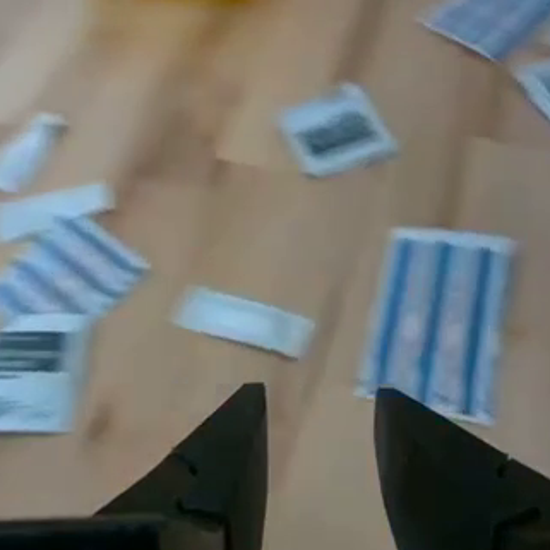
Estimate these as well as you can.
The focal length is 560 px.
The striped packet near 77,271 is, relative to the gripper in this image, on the left.
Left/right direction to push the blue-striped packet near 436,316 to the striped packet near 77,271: left.
